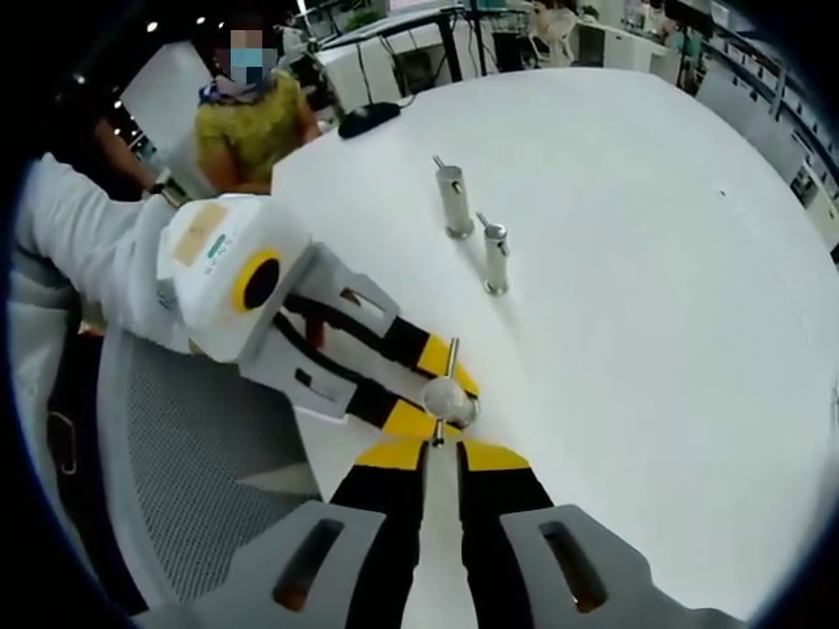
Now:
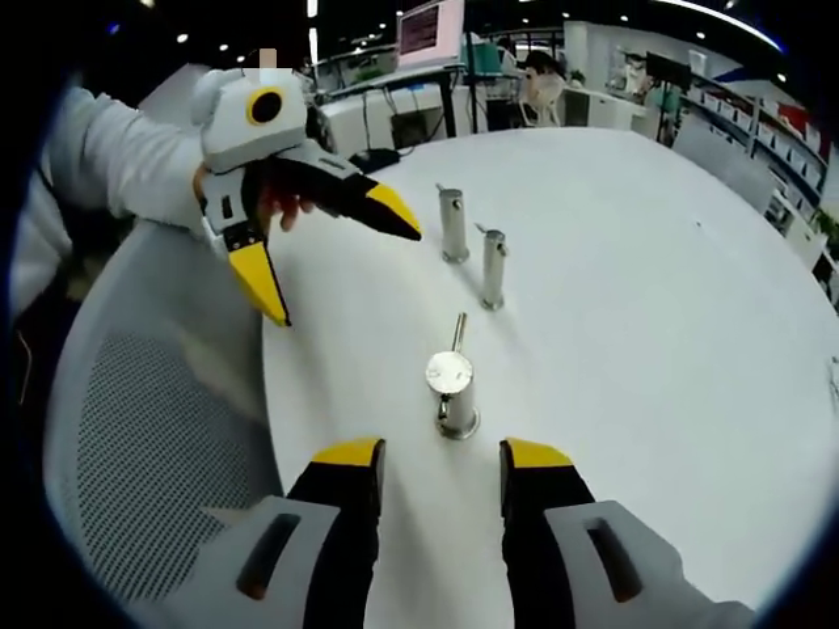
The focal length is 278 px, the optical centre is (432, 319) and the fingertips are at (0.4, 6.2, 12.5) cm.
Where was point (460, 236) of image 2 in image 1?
[463, 213]
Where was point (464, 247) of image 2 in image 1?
[468, 220]
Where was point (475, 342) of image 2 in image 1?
[476, 334]
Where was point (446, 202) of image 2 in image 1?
[445, 183]
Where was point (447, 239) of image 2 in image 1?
[449, 216]
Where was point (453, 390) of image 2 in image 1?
[446, 415]
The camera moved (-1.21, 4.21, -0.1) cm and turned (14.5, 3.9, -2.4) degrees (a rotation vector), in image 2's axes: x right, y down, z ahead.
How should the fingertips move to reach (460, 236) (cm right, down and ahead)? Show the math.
In image 1: (463, 213)
Lens distortion: small
Corrected for the turn = (463, 213) rotated by (-14.5, -3.9, 2.4) degrees = (445, 289)
Parallax in y = 289 - 236 = 53 px
Pixels from centre = 289 - 319 = -30 px
Depth = (focal length · move down - pixels from centre · move ahead) / parallax = (278 · 4.21 - (-30) · (-0.1)) / 53 = (1170.38 - 3) / 53 = 1167.38 / 53 = 22.0 cm
Right of the camera ≈ 2.3 cm
Down from the camera ≈ -6.8 cm
From the fingertips = (right, down, depth) - fingertips = (2.3, -6.8, 22.0) - (0.4, 6.2, 12.5) = (1.9, -13.0, 9.5) cm
Between the fingers? no
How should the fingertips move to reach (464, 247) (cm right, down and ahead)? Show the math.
In image 1: (468, 220)
Lens distortion: small
Corrected for the turn = (468, 220) rotated by (-14.5, -3.9, 2.4) degrees = (450, 296)
Parallax in y = 296 - 247 = 49 px
Pixels from centre = 296 - 319 = -23 px
Depth = (focal length · move down - pixels from centre · move ahead) / parallax = (278 · 4.21 - (-23) · (-0.1)) / 49 = (1170.38 - 2.3) / 49 = 1168.08 / 49 = 23.8 cm
Right of the camera ≈ 2.9 cm
Down from the camera ≈ -6.4 cm
From the fingertips = (right, down, depth) - fingertips = (2.9, -6.4, 23.8) - (0.4, 6.2, 12.5) = (2.5, -12.6, 11.3) cm
Between the fingers? no
